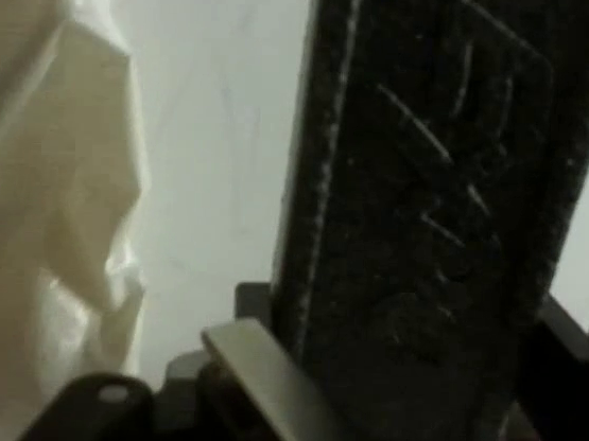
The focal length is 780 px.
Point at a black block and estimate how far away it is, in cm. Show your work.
Pixel: (468, 99)
Edge pixels: (302, 82), (587, 170)
Size in the image = sqrt((587 - 302)^2 + (170 - 82)^2) = 298 px
Physical size ≈ 5.3 cm
Depth = focal length * physical size / size in the image = 780 * 5.3 / 298 = 13.9 cm
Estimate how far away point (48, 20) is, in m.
0.18
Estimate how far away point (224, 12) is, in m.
0.23
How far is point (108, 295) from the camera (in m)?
0.20
